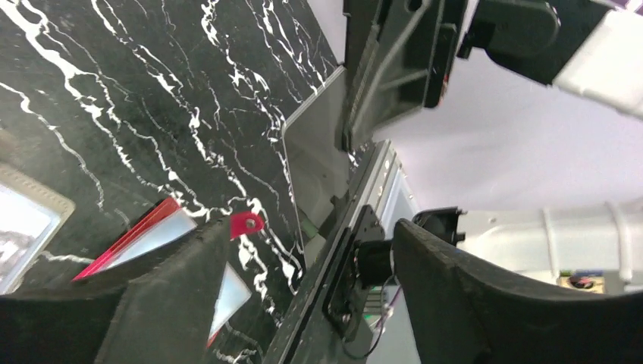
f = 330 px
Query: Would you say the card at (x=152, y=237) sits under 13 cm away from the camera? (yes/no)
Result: no
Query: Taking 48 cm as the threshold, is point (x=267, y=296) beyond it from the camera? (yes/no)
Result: no
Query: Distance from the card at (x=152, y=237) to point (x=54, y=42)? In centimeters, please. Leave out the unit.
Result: 14.3
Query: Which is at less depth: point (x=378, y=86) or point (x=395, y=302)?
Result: point (x=378, y=86)
